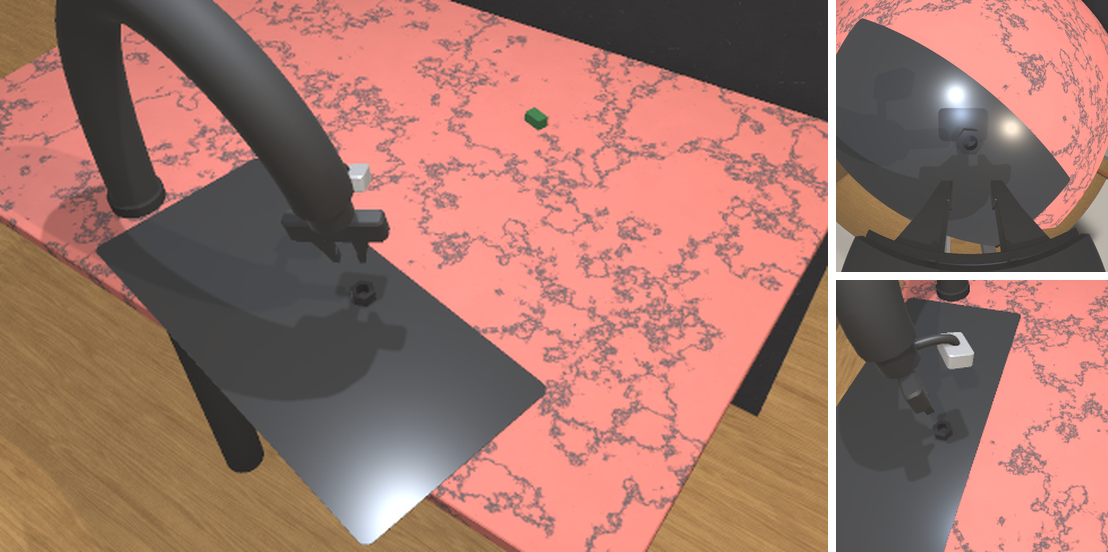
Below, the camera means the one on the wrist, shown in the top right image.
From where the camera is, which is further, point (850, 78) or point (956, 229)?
point (956, 229)

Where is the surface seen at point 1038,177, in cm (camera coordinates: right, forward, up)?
(13.3, 20.5, -8.2)

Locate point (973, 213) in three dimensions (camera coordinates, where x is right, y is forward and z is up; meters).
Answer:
(0.002, 0.209, -0.156)

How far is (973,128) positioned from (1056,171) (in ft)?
0.69

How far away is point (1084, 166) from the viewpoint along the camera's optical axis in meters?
0.23

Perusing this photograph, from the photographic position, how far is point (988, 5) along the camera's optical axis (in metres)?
0.12

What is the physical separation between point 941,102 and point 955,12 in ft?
0.54

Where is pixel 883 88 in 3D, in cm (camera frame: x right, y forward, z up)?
(-13.8, 13.9, 7.2)

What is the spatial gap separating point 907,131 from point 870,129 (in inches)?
2.99

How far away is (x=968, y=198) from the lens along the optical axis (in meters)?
0.20

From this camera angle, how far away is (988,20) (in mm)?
131

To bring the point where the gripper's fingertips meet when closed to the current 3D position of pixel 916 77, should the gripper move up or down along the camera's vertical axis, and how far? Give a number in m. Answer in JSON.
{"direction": "up", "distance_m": 0.121}

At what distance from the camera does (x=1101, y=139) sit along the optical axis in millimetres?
221

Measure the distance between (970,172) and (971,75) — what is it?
0.484 ft

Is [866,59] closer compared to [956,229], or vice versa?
[866,59]

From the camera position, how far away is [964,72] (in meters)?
0.15

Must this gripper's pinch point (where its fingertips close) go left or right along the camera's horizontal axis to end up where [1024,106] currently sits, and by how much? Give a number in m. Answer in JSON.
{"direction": "right", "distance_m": 0.083}

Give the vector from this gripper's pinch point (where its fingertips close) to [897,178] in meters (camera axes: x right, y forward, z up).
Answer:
(-0.134, 0.090, -0.038)

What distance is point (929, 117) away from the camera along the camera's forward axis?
0.521 ft

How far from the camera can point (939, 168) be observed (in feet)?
0.58

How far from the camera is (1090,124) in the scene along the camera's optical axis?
20.0 centimetres

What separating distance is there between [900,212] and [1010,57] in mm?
366

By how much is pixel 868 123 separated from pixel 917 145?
0.334 ft

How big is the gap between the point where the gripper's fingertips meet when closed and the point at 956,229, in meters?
0.23
